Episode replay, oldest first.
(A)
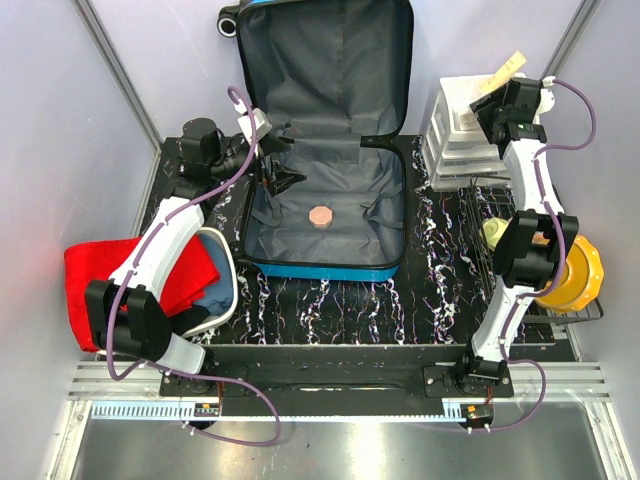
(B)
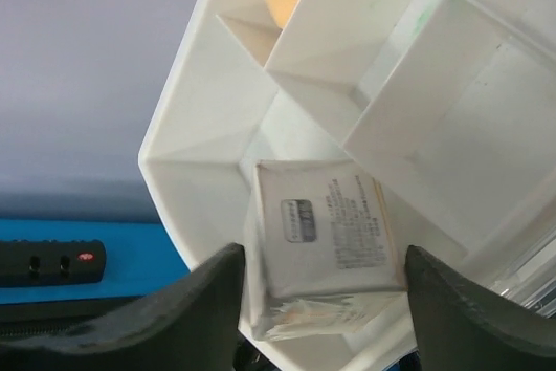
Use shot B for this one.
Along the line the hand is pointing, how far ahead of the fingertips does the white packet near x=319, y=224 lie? Approximately 6 mm.
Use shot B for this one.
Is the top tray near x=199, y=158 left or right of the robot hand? Left.
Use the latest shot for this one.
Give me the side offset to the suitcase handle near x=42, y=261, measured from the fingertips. 180 mm left.
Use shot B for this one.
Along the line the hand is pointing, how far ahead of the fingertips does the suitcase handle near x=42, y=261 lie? Approximately 59 mm.
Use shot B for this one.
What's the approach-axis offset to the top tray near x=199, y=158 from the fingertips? Approximately 103 mm.
